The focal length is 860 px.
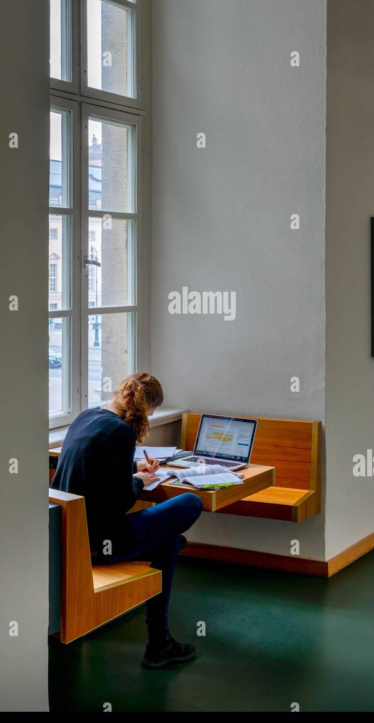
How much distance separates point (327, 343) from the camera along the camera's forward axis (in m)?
4.91

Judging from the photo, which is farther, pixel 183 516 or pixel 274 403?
pixel 274 403

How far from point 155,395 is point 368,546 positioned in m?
2.22

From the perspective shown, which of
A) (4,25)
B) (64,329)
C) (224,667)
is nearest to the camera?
(4,25)

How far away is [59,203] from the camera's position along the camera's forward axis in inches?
187

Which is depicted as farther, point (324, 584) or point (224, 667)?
point (324, 584)

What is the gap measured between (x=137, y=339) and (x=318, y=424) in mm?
1282

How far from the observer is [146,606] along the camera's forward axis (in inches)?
153

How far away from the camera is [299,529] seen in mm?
5021

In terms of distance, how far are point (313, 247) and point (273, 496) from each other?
56.5 inches

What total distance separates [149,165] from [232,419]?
1827 mm

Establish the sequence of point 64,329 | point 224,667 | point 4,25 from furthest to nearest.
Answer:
1. point 64,329
2. point 224,667
3. point 4,25

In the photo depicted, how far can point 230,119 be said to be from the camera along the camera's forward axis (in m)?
5.16

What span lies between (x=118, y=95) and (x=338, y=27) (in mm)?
1347

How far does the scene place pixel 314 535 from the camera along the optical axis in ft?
16.4

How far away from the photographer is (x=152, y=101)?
5433 millimetres

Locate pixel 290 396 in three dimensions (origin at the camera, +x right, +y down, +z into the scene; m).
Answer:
(0.61, 0.21, 5.07)

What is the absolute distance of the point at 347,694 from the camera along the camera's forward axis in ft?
11.7

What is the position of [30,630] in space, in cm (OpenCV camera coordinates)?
(-52, 89, 288)

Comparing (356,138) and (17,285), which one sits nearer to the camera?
(17,285)

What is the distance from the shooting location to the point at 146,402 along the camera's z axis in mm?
3877

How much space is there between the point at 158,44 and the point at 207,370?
2.10m

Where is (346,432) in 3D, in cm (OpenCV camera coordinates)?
(96, 43, 517)
